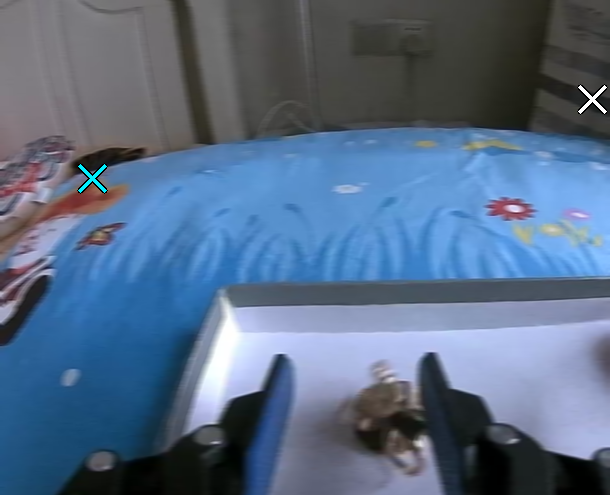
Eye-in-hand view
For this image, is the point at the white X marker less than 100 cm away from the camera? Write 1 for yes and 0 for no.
1

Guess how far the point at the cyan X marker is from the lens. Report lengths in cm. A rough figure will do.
Roughly 39 cm

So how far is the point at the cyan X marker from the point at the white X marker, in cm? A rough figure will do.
Roughly 73 cm

